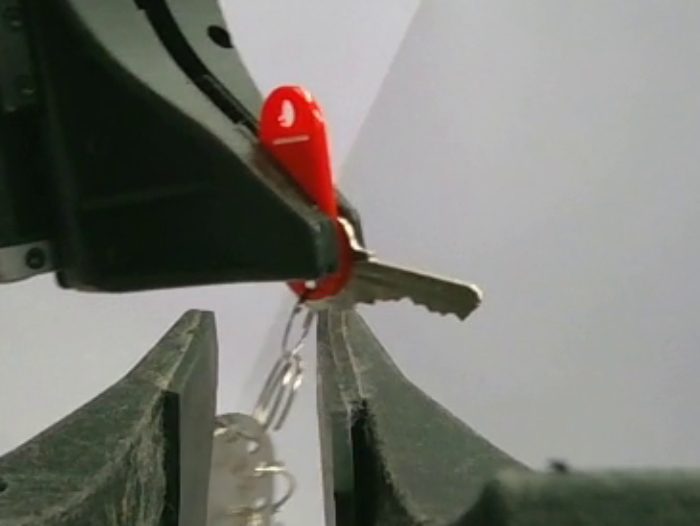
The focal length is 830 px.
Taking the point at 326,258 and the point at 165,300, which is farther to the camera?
the point at 165,300

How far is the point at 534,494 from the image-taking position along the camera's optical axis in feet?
0.11

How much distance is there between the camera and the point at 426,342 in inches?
35.48

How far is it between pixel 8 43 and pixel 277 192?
0.295 ft

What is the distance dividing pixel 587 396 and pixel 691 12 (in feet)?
1.24

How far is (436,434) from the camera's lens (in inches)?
3.56

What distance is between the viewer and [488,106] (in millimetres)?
916

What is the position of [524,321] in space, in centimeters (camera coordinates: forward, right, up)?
(83.7, 17.1, -5.7)

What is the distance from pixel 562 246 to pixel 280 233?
682mm

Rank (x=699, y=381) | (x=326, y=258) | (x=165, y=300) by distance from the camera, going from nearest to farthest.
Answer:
(x=326, y=258) < (x=699, y=381) < (x=165, y=300)

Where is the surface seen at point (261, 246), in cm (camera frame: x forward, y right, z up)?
(18.8, -2.0, 0.4)

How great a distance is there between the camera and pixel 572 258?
2.691 ft

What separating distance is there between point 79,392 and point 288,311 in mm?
291

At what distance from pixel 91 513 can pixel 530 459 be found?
78.4 centimetres

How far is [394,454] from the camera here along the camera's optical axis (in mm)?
83

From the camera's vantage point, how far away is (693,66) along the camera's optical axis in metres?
0.78

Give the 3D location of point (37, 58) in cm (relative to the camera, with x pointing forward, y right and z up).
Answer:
(21.1, -8.2, 5.4)

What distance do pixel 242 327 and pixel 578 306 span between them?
40.9 centimetres

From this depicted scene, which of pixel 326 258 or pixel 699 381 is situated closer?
pixel 326 258

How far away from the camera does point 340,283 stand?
184mm

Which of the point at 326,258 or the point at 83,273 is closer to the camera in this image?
the point at 326,258

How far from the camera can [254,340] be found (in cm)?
103.9

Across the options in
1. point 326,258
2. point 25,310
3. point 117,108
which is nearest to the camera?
point 326,258
